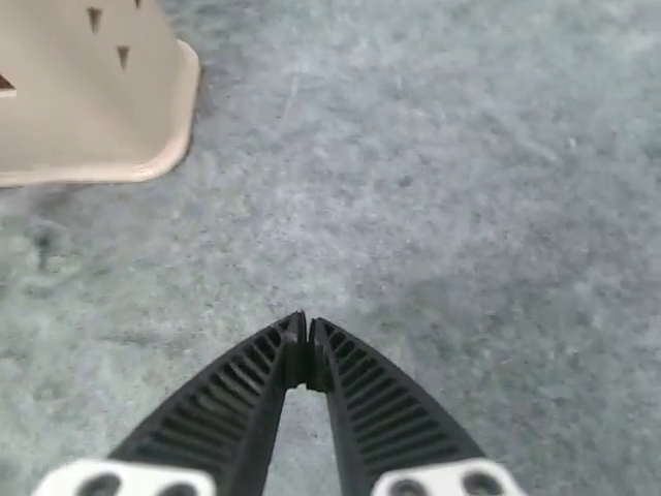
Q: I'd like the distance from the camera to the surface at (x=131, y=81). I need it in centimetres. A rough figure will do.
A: 17 centimetres
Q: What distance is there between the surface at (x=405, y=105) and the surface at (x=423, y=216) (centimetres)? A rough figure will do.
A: 5 centimetres
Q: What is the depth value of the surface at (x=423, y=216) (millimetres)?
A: 173 millimetres
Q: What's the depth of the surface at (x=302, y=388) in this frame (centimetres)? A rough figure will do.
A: 16 centimetres
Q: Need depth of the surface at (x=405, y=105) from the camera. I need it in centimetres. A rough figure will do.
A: 19 centimetres
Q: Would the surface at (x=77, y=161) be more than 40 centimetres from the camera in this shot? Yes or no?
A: no
